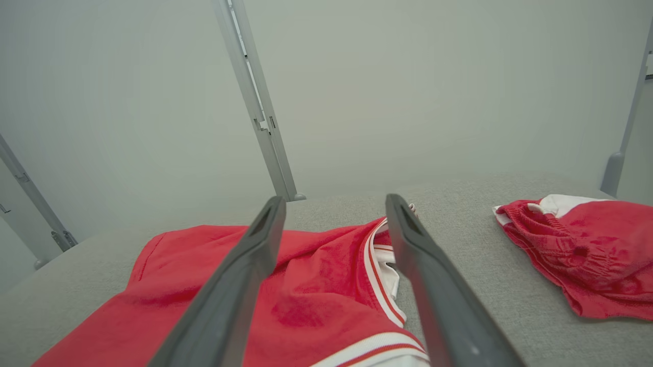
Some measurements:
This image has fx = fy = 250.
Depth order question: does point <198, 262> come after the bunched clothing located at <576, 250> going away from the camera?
Yes.

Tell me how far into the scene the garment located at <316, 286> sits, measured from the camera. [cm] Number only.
23.5

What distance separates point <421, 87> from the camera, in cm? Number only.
65.4

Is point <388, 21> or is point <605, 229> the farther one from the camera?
point <388, 21>

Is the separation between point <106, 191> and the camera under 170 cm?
Yes.

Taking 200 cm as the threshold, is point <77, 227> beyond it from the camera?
No.

